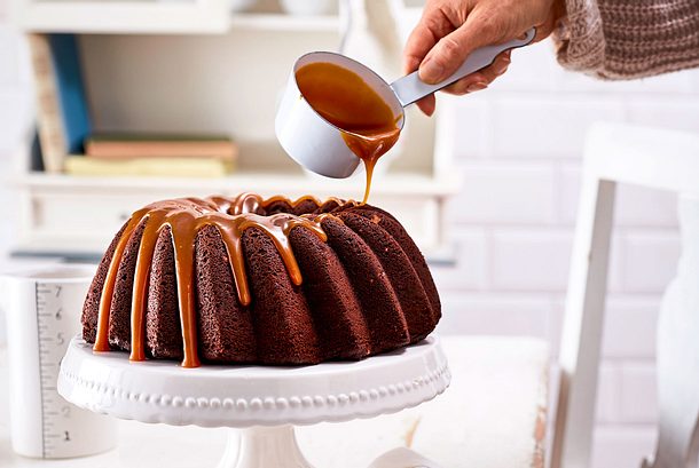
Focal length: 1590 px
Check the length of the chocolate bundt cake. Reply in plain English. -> I'd put the chocolate bundt cake at 242 mm.
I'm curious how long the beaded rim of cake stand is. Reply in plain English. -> About 255 mm.
